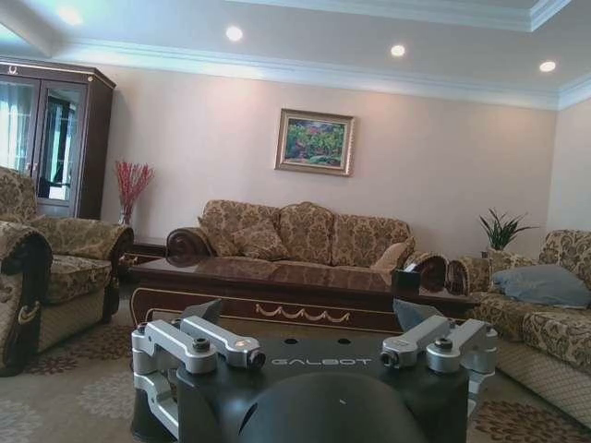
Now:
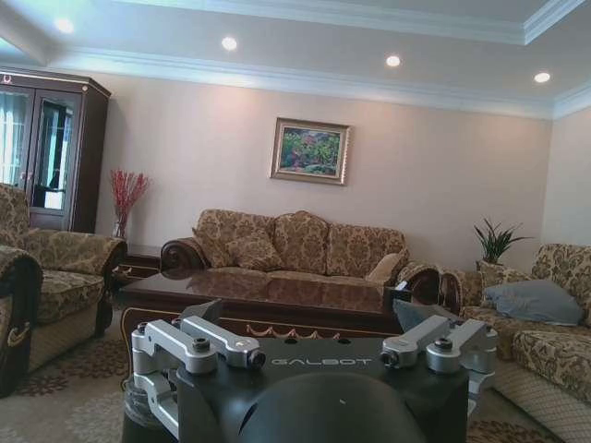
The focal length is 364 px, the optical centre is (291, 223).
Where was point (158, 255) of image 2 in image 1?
[164, 244]
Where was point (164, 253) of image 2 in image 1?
[170, 241]
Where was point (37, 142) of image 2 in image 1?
[42, 133]
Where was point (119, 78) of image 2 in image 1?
[123, 70]
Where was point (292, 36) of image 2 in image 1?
[297, 25]
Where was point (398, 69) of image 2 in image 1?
[403, 59]
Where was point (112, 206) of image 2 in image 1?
[117, 197]
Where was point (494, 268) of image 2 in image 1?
[501, 253]
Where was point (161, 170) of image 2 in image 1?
[165, 161]
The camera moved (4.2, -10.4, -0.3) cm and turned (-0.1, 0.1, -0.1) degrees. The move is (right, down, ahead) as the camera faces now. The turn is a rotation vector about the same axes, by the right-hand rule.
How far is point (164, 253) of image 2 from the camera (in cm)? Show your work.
Same point in image 1: (170, 241)
Lens distortion: small
Corrected for the turn = (170, 241) rotated by (0.1, -0.1, 0.1) degrees = (169, 240)
Shift in y = 240 - 253 = -13 px
Pixels from centre = 240 - 223 = 17 px
Depth = (focal length * move down - pixels from centre * move ahead) / shift = (364 * (-10.4) - 17 * (-0.3)) / (-13) = (-3785.6 - (-5.1)) / (-13) = -3780.5 / (-13) = 290.8 cm
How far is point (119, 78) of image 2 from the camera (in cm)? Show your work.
Same point in image 1: (123, 70)
Lens distortion: small
Corrected for the turn = (123, 70) rotated by (0.1, -0.1, 0.1) degrees = (122, 69)
Shift in y = 69 - 78 = -9 px, too small to triangulate
Estimated depth ≈ 382.8 cm
